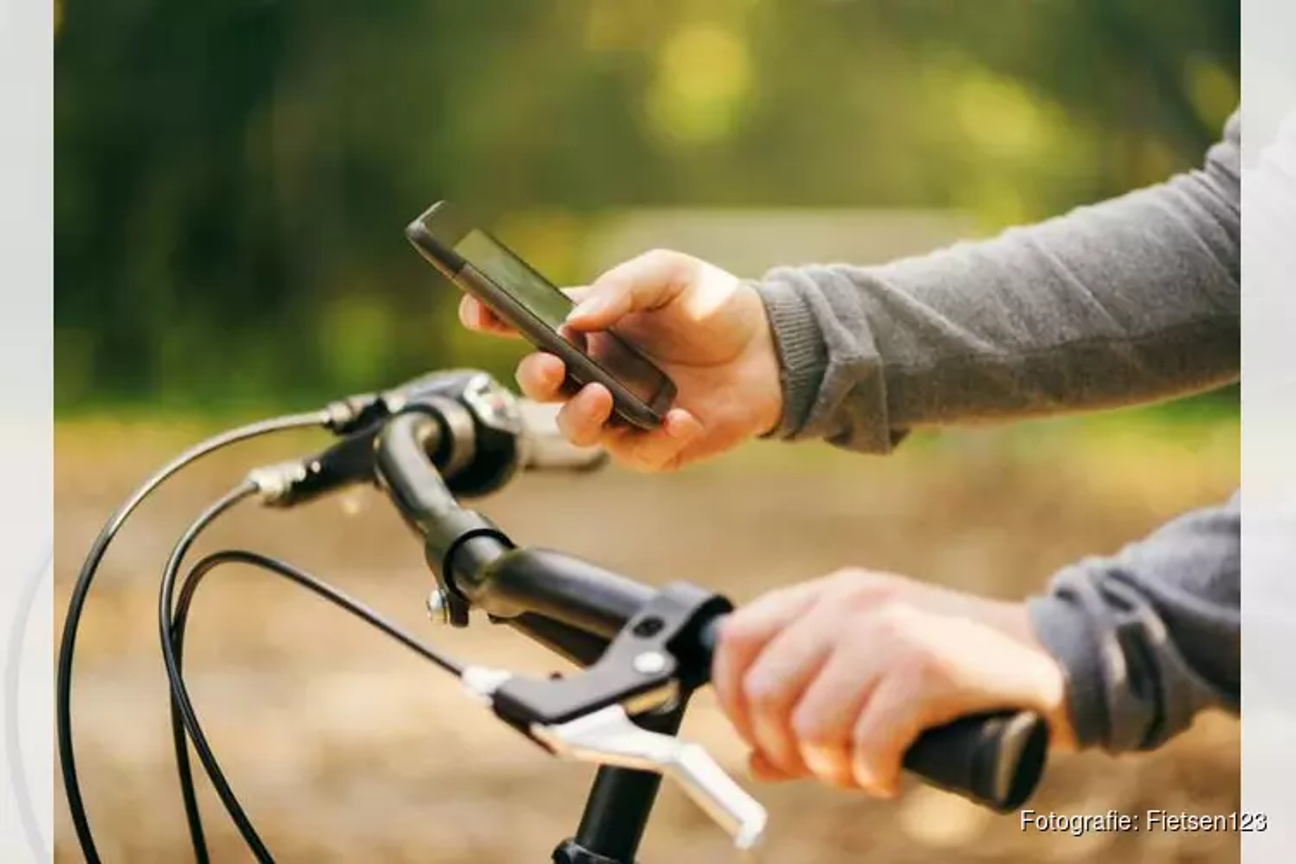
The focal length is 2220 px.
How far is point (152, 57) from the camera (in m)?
1.212
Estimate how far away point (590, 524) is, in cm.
120.9
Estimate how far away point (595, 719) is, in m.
0.739
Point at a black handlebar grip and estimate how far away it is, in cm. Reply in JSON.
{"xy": [972, 752], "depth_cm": 69.5}
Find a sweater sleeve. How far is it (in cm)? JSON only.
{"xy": [1022, 317], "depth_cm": 111.1}
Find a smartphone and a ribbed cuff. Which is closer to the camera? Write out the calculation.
Smartphone: pixel (540, 315), depth: about 94.8 cm
Ribbed cuff: pixel (794, 351), depth: about 110.4 cm
Comparison: 94.8 < 110.4
Answer: smartphone
